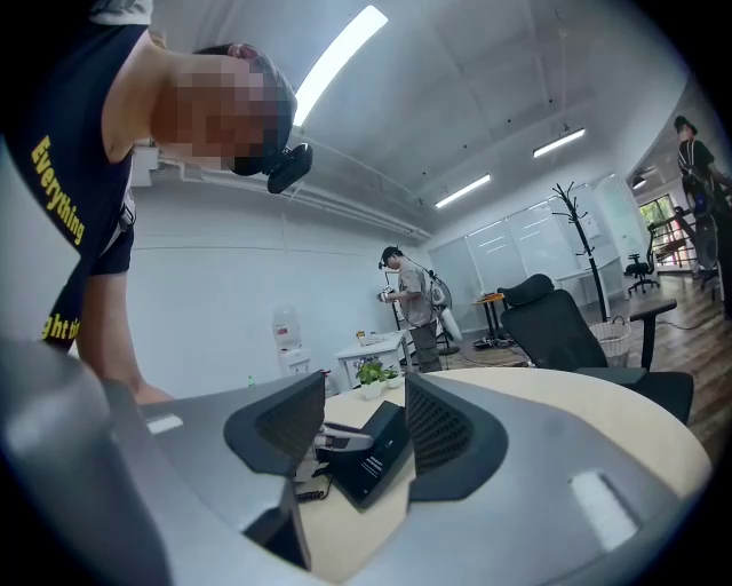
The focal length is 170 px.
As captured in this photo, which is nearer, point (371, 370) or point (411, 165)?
point (371, 370)

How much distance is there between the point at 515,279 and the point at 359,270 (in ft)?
11.11

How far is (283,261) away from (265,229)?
1.675 feet

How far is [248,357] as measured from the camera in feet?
5.16

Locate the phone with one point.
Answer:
(373, 457)

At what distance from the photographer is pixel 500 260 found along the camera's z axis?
330.9 centimetres

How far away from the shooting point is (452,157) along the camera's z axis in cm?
286.5

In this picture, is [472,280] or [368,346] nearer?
[368,346]

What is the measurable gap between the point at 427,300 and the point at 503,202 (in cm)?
371.9

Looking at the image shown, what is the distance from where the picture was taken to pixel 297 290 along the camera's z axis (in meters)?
2.16

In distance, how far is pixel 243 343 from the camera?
62.10 inches

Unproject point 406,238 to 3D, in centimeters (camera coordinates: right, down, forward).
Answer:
(112.5, -139.4, 447.3)

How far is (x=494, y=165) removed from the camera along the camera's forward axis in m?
2.92

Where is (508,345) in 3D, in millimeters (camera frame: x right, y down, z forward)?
(2201, 838, 2139)

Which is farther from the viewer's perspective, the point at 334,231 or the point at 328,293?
the point at 334,231

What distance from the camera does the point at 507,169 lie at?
2868 millimetres

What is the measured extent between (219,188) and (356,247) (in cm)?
235.7

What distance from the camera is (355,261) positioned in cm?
298.1
